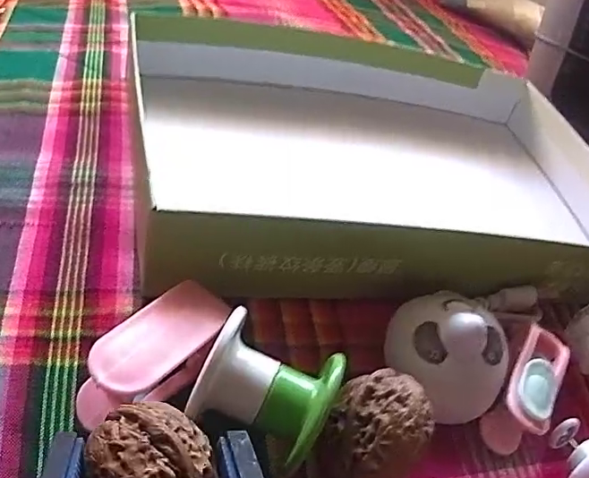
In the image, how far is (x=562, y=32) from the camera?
13.25 inches

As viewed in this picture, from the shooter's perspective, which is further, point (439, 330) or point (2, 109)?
point (2, 109)

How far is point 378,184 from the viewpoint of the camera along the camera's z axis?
0.244 m

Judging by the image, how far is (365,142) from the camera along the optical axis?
0.267 m

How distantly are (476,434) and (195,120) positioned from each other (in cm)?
17.2

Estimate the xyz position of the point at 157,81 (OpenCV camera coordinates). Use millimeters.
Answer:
(-64, -79, 260)

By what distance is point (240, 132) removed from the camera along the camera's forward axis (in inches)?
9.60

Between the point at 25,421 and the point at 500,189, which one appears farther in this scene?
the point at 500,189

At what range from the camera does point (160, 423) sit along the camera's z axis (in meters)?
0.106

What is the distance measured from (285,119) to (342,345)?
0.420 ft

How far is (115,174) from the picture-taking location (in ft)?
0.664

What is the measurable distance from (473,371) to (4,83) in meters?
0.236

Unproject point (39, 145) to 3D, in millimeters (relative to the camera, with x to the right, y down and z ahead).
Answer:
(-102, -41, 208)

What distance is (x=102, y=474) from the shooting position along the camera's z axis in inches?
3.78

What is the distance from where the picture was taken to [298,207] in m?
0.215

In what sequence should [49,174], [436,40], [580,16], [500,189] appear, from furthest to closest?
[436,40]
[580,16]
[500,189]
[49,174]

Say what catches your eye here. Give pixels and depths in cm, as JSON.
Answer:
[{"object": "green box", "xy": [382, 255], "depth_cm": 17.3}]

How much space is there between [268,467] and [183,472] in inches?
1.41
